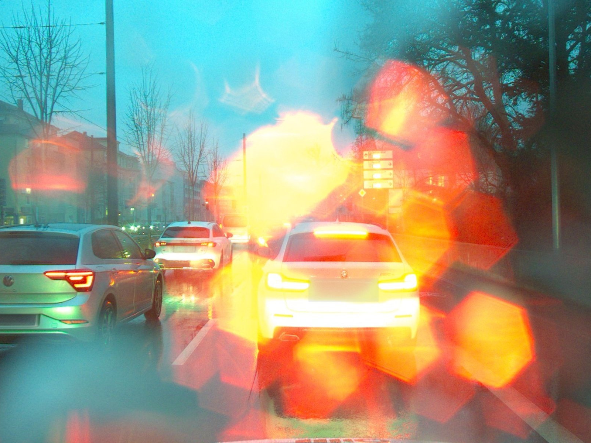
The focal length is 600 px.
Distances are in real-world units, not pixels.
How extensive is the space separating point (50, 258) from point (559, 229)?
477 inches

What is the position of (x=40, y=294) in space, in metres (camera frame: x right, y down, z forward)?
(-2.59, 0.71, 6.14)

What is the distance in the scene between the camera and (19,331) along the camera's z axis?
20.0 feet

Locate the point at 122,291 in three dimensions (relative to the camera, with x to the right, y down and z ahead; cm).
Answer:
(-205, 78, 711)

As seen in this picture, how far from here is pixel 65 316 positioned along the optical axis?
20.3 ft

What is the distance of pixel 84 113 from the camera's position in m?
14.2

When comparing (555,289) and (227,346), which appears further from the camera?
(555,289)

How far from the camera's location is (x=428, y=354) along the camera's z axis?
5.97 meters

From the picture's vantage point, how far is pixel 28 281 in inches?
242

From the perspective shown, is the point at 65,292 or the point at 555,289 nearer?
the point at 65,292

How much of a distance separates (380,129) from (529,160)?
16.3 meters

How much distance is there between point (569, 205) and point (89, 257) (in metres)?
11.8

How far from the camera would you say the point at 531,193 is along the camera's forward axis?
15.6m

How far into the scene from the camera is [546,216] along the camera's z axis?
47.6ft

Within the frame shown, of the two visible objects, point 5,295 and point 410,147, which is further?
point 410,147

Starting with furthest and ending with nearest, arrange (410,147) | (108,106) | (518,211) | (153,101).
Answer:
(410,147) > (153,101) > (108,106) > (518,211)

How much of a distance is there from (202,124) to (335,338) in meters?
29.4

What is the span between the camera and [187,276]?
15647mm

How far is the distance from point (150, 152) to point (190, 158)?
10.0m

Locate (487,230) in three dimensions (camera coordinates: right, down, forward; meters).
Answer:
(6.00, 0.27, 18.46)

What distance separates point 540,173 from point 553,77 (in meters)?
2.27

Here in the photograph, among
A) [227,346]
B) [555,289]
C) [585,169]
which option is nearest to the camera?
[227,346]

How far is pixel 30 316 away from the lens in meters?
6.10
